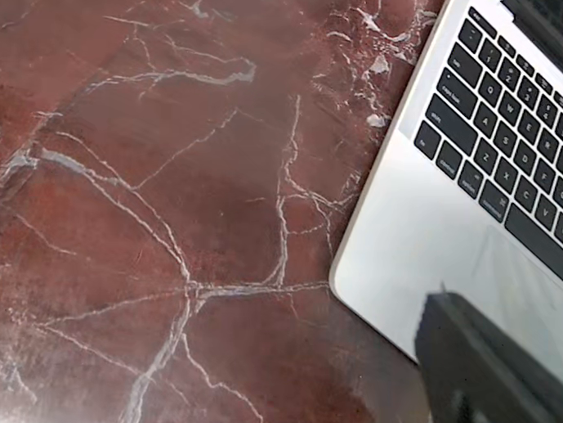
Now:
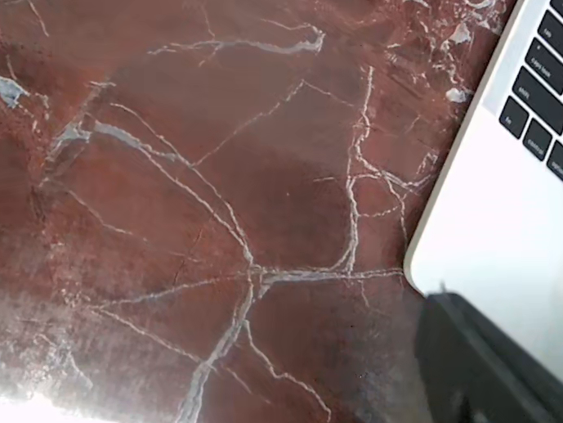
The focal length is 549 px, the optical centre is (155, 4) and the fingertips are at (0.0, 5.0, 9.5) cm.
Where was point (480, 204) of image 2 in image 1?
[401, 220]
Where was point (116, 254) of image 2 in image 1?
[61, 274]
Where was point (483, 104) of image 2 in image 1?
[399, 128]
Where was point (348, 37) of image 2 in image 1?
[277, 68]
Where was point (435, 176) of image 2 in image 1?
[358, 195]
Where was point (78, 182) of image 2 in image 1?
[26, 206]
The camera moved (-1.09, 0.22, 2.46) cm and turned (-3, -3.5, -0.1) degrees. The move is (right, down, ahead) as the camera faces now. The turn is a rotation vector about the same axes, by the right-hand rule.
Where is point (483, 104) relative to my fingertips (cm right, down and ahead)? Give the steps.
Match in image 1: (399, 128)
Lens distortion: small
With the camera's turn undone = (399, 128) rotated by (3, 3.5, 0.1) degrees = (437, 102)
Parallax in x = 437 - 483 = -46 px
Pixels from centre = 437 - 155 = 282 px
Depth = (focal length * move right - pixels from centre * move ahead) / parallax = (549 * (-1.09) - 282 * 2.46) / (-46) = (-598.41 - 693.72) / (-46) = -1292.13 / (-46) = 28.1 cm
Right of the camera ~ 16.8 cm
Down from the camera ~ 4.8 cm
From the fingertips = (right, down, depth) - fingertips = (16.8, 4.8, 28.1) - (0.0, 5.0, 9.5) = (16.8, -0.2, 18.6) cm
Between the fingers? no
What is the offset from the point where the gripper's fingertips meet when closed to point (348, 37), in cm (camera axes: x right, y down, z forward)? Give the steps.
Match in image 1: (277, 68)
Lens distortion: small
With the camera's turn undone = (277, 68) rotated by (3, 3.5, 0.1) degrees = (312, 40)
Parallax in x = 312 - 348 = -36 px
Pixels from centre = 312 - 155 = 157 px
Depth = (focal length * move right - pixels from centre * move ahead) / parallax = (549 * (-1.09) - 157 * 2.46) / (-36) = (-598.41 - 386.22) / (-36) = -984.63 / (-36) = 27.4 cm
Right of the camera = (x - centre x) * depth / focal length = (348 - 155) * 27.4 / 549 = 9.6 cm
Down from the camera = (y - centre y) * depth / focal length = (37 - 4) * 27.4 / 549 = 1.6 cm
From the fingertips = (right, down, depth) - fingertips = (9.6, 1.6, 27.4) - (0.0, 5.0, 9.5) = (9.6, -3.4, 17.9) cm
Between the fingers? no
